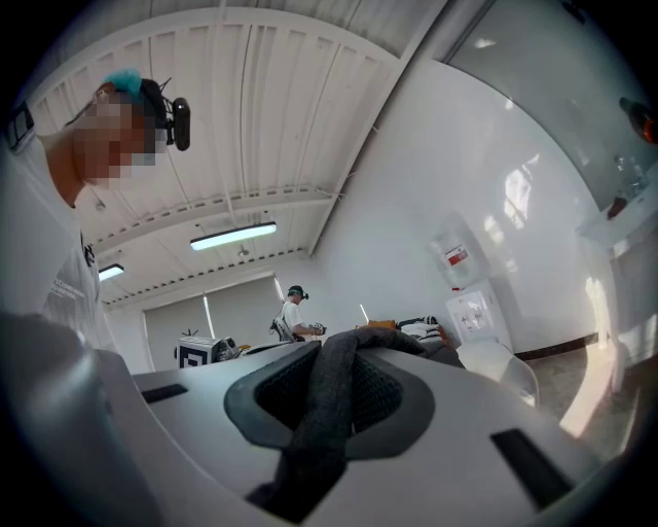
> Taking 4 ft as the threshold, is the spot at 340,188 beyond it from the camera? Yes or no?
Yes
> Depth to the spot at 265,188, please. Answer in feet. No need to be exact.
~6 ft
> What's the straight distance from the spot at 224,173 over to the spot at 265,188 in feet? No need to be exact.
~2 ft
> Camera-to-spot at 362,230 range in feet? No need to be exact.
~7 ft
